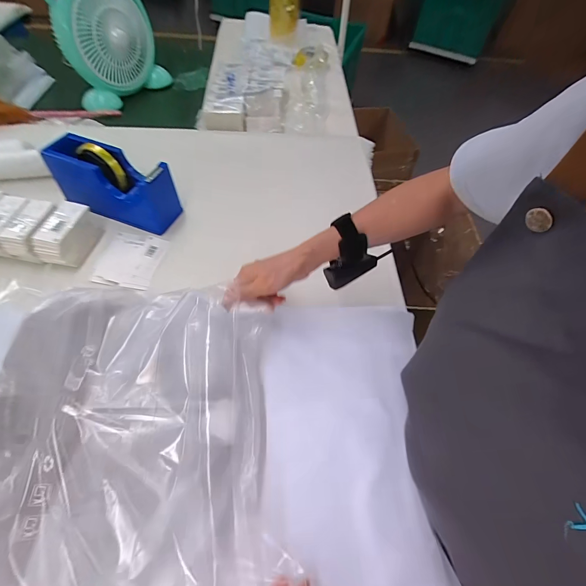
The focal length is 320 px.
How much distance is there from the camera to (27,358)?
1.136ft

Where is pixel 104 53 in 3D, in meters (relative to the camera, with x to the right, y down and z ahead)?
(-0.466, -0.591, 0.800)

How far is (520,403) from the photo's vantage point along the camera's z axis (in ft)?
0.628

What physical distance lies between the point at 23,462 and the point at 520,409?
15.68 inches

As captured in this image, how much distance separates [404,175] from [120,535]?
1.532 m

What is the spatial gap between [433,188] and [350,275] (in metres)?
0.148

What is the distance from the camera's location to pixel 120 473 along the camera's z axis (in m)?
0.297

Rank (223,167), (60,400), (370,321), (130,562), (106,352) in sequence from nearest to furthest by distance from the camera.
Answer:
(130,562) < (60,400) < (106,352) < (370,321) < (223,167)

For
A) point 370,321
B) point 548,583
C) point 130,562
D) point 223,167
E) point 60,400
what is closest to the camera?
point 548,583

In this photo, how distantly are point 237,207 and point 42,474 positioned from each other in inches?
29.89

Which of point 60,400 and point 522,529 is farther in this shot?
point 60,400

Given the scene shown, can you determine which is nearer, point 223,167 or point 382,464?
point 382,464

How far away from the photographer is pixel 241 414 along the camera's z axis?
376 mm

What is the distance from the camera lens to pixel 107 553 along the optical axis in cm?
25.9

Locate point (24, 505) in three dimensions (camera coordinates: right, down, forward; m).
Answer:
(-0.223, 0.177, 0.269)

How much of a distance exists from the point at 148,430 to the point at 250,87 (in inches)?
31.49

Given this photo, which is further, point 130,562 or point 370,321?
point 370,321

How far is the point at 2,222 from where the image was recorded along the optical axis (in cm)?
49.5

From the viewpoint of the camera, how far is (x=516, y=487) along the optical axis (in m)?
0.190

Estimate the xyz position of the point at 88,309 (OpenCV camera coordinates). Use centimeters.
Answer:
(-24.5, 2.0, 38.8)

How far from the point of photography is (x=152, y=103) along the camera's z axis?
2.930 ft

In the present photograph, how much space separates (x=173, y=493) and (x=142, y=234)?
43.5cm

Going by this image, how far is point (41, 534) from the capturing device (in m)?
0.261
